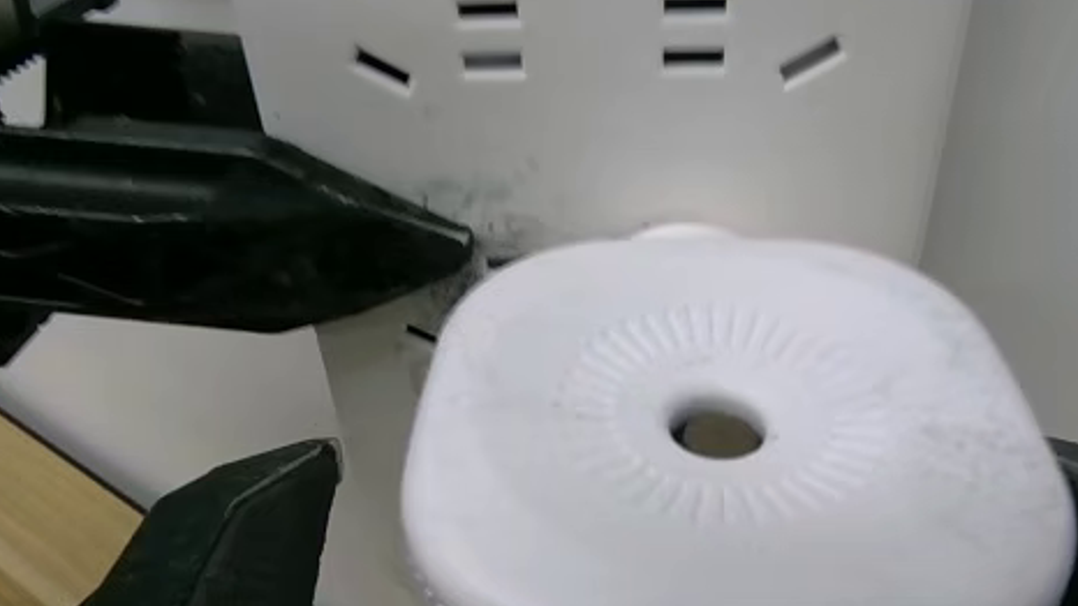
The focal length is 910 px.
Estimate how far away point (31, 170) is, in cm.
11.5
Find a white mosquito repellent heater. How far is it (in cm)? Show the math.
Pixel: (727, 512)
Edges: (410, 577), (1069, 577)
Size in the image = 1069 − 410 = 659 px
True size ≈ 5.1 cm
Distance = focal length × true size ÷ size in the image = 910 × 5.1 ÷ 659 = 7.0 cm
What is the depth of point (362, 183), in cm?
12.0
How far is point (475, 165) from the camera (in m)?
0.121
